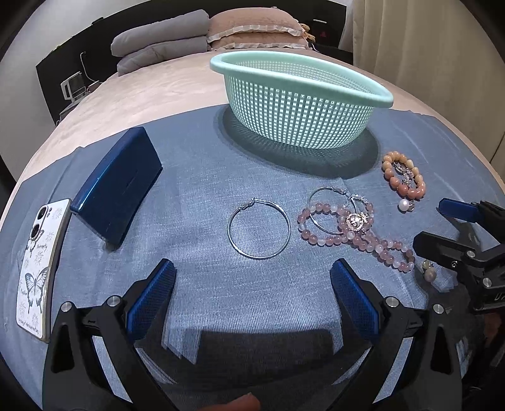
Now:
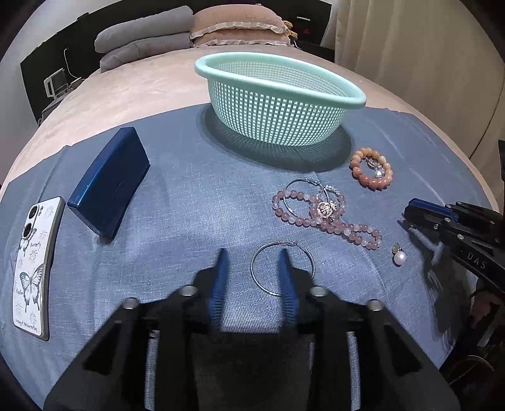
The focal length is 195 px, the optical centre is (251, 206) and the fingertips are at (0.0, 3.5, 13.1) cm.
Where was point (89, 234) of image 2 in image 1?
[95, 239]
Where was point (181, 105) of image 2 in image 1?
[198, 106]
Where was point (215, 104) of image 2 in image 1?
[233, 103]
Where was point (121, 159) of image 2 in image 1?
[129, 160]
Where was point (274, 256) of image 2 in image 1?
[296, 272]
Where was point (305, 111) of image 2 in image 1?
[331, 109]
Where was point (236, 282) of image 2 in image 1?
[252, 303]
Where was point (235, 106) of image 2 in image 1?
[254, 104]
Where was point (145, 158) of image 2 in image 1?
[156, 160]
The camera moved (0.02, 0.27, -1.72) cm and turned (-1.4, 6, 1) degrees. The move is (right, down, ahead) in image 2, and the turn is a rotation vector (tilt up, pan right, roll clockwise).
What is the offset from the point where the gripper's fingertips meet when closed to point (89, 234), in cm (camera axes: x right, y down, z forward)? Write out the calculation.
Same point in image 1: (95, 239)
Lens distortion: too large to triangulate
Depth by eye ≈ 13.2 cm
Right of the camera ≈ -14.9 cm
Down from the camera ≈ 2.6 cm
From the fingertips = (right, down, depth) − fingertips = (-14.9, 2.6, 13.2) − (0.0, 3.5, 13.1) = (-14.9, -0.9, 0.1) cm
Between the fingers? no
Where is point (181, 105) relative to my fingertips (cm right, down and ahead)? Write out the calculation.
Same point in image 1: (198, 106)
Lens distortion: too large to triangulate
Depth by eye ≈ 26.1 cm
Right of the camera ≈ -10.9 cm
Down from the camera ≈ -15.7 cm
From the fingertips = (right, down, depth) − fingertips = (-10.9, -15.7, 26.1) − (0.0, 3.5, 13.1) = (-10.9, -19.2, 13.0) cm
Between the fingers? no
